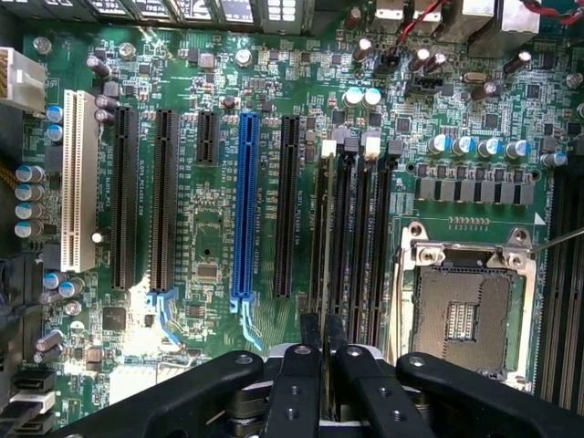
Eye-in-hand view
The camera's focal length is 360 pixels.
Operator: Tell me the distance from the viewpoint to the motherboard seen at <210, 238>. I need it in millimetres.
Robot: Depth: 184 millimetres.
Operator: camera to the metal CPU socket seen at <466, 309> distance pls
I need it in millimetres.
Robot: Its depth is about 188 millimetres.
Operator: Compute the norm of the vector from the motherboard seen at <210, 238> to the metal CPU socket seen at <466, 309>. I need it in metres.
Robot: They're about 0.139 metres apart.
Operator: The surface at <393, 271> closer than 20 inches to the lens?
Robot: Yep.
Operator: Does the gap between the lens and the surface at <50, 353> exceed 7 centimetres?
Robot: Yep.
